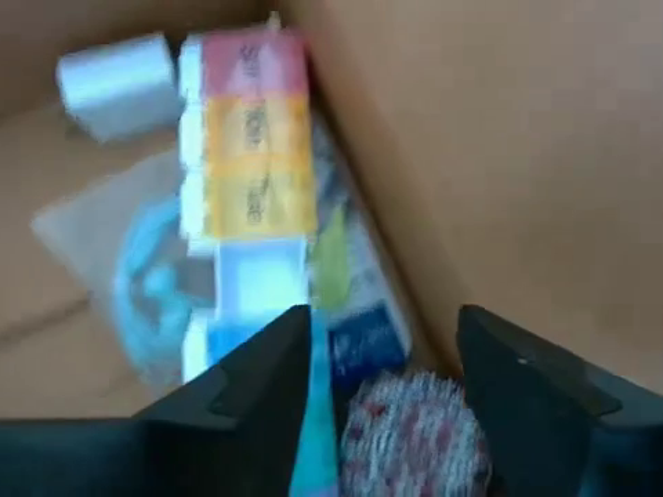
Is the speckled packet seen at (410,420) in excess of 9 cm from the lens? Yes.
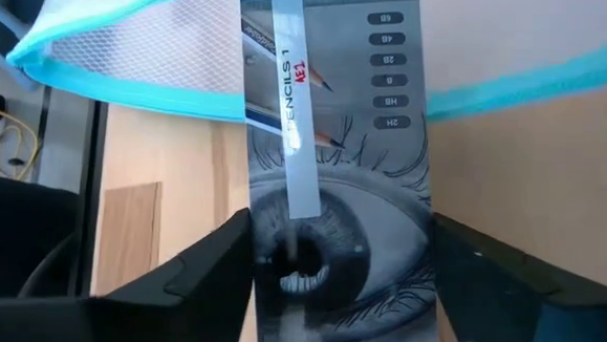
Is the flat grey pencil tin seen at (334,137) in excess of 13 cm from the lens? No.
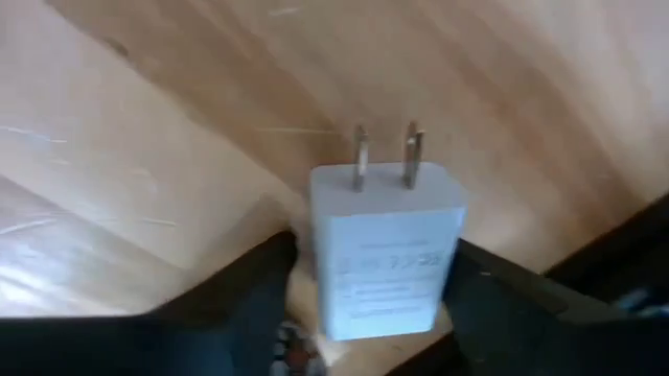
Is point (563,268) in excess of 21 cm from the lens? No.
